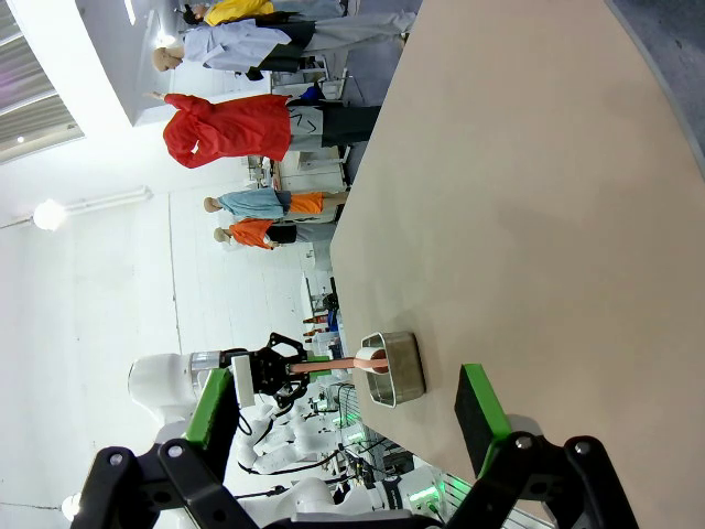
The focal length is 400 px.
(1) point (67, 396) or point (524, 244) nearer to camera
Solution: point (524, 244)
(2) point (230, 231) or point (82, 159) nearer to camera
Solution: point (82, 159)
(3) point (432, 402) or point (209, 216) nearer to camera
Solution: point (432, 402)
